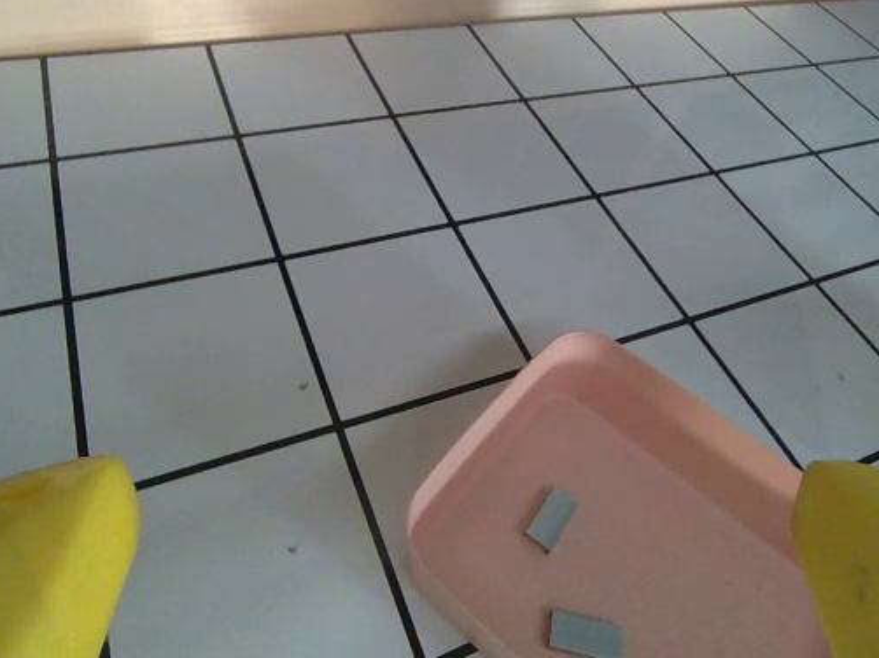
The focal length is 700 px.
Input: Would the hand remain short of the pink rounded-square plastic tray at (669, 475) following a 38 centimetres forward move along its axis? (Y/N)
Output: N
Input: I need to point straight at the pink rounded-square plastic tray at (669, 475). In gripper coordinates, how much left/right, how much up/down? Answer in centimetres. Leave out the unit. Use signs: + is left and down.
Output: -9.5, 16.1
